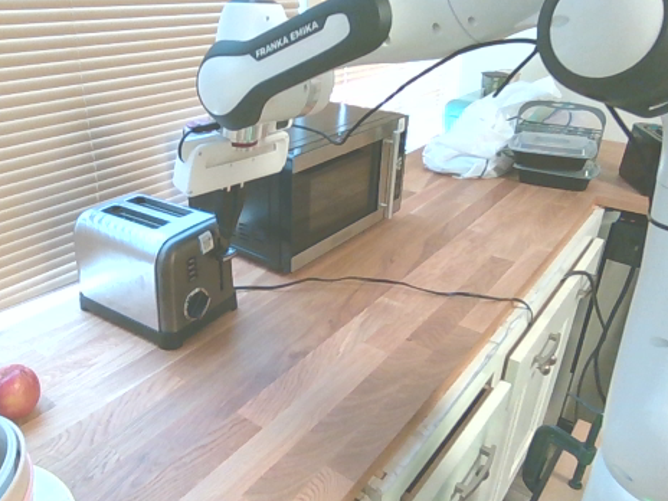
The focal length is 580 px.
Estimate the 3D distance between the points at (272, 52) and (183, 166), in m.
0.24
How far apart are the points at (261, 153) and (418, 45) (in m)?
0.37
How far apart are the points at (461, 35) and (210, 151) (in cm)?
37.5
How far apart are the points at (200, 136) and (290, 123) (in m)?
0.15
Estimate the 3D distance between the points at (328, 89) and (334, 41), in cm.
16.8
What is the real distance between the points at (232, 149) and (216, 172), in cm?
4.0
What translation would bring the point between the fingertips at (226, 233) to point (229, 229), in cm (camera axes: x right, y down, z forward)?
0.6, -0.6, -1.7
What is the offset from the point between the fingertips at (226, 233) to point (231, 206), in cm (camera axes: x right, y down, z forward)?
1.0, -4.0, -4.0
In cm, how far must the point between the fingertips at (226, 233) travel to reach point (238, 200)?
6.4
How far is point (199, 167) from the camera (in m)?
0.79
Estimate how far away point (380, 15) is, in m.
0.53
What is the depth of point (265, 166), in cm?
89.1
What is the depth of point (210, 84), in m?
0.65
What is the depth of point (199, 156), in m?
0.78
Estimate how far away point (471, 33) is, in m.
0.53
